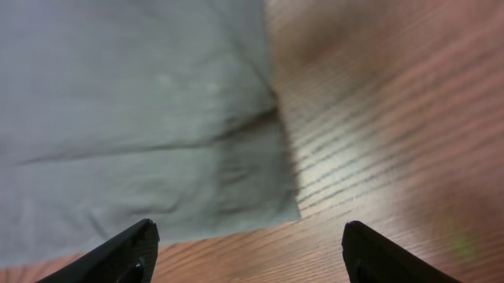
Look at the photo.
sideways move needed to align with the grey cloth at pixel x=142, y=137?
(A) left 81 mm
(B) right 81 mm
A
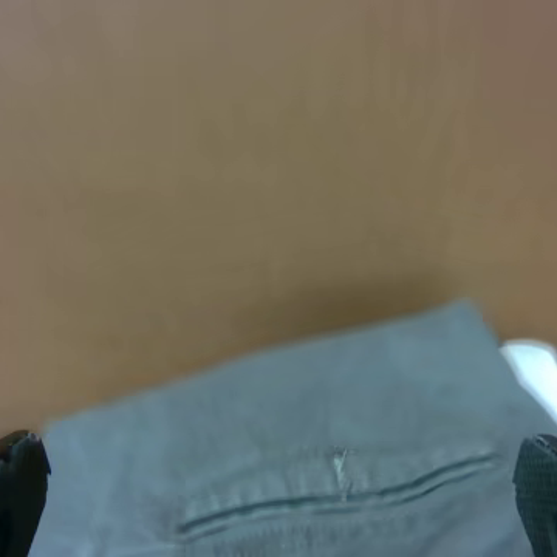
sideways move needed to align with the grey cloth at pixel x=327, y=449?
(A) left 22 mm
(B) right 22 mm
B
